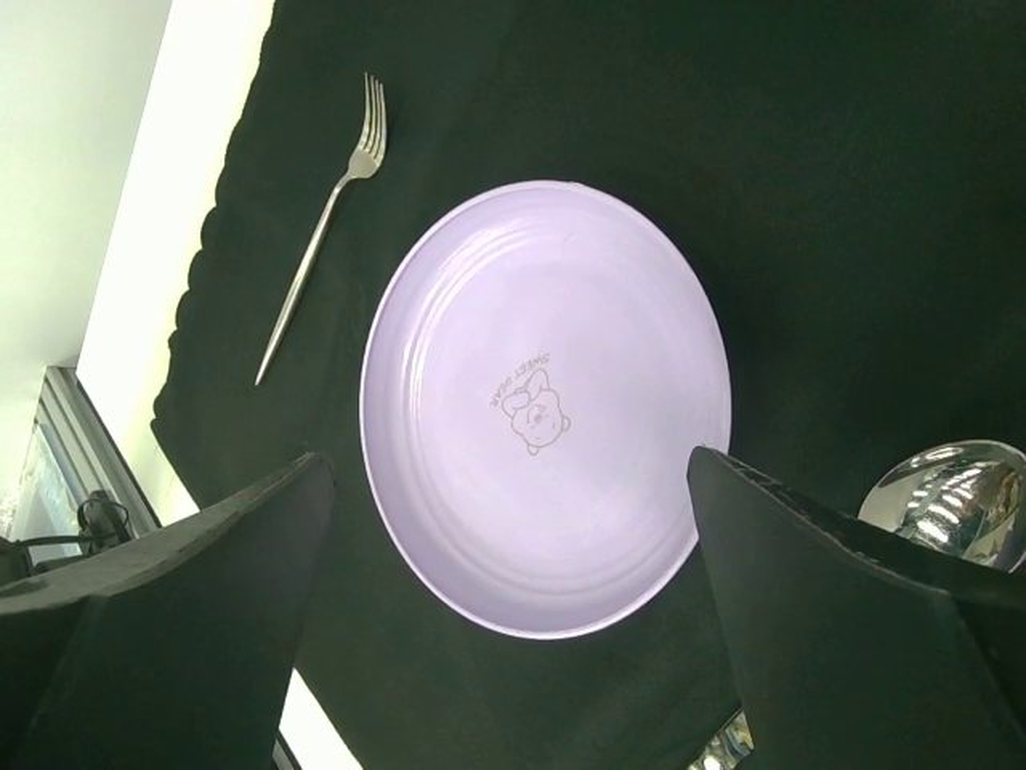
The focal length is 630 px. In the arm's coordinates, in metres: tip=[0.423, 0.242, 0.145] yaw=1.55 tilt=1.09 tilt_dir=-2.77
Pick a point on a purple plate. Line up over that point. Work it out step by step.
Purple plate: pixel (547, 380)
Spot straight below the gripper: (695, 457)
Offset right in the picture ≈ -0.070 m
Offset up in the picture ≈ 0.035 m
Picture right, in the arm's axes = (cos(yaw), sin(yaw)) = (cos(1.55), sin(1.55)) = (0.021, 1.000)
Picture up, in the arm's axes = (-sin(yaw), cos(yaw)) = (-1.000, 0.021)
Move = offset right * picture right + offset up * picture up = -0.070 * (0.021, 1.000) + 0.035 * (-1.000, 0.021) = (-0.036, -0.069) m
New position = tip + move = (0.423, 0.242) + (-0.036, -0.069) = (0.387, 0.173) m
Length of the move = sqrt((-0.036)^2 + (-0.069)^2) = 0.078 m
Lined up before the move (within 0.02 m)? 0.078 >= 0.02, so no
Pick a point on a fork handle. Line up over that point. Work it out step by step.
Fork handle: pixel (308, 260)
Spot straight below the gripper: (695, 457)
Offset right in the picture ≈ -0.254 m
Offset up in the picture ≈ 0.125 m
Picture right, in the arm's axes = (cos(yaw), sin(yaw)) = (cos(1.55), sin(1.55)) = (0.021, 1.000)
Picture up, in the arm's axes = (-sin(yaw), cos(yaw)) = (-1.000, 0.021)
Move = offset right * picture right + offset up * picture up = -0.254 * (0.021, 1.000) + 0.125 * (-1.000, 0.021) = (-0.130, -0.251) m
New position = tip + move = (0.423, 0.242) + (-0.130, -0.251) = (0.293, -0.009) m
Length of the move = sqrt((-0.130)^2 + (-0.251)^2) = 0.283 m
Lined up before the move (within 0.02 m)? 0.283 >= 0.02, so no
